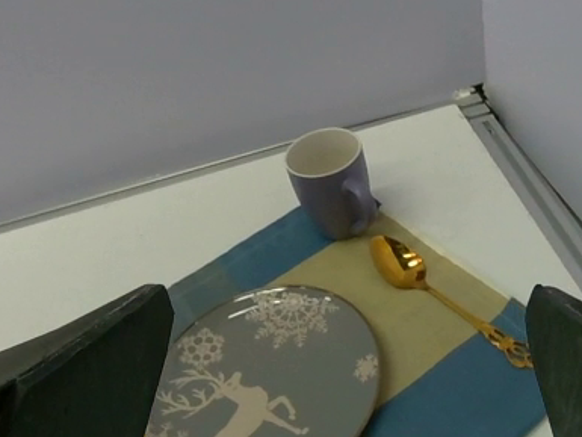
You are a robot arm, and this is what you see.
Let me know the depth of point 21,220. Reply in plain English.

By my estimate, point 21,220 is 866 millimeters from the camera.

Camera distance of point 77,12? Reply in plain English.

The camera is separated from point 77,12 by 698 millimeters.

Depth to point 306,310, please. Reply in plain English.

Measured from the camera, point 306,310 is 572 millimeters away.

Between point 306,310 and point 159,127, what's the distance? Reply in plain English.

In the real scene, point 306,310 and point 159,127 are separated by 369 millimeters, point to point.

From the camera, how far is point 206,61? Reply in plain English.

Point 206,61 lies at roughly 755 millimeters from the camera.

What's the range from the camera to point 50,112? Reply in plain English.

The range from the camera to point 50,112 is 777 millimeters.

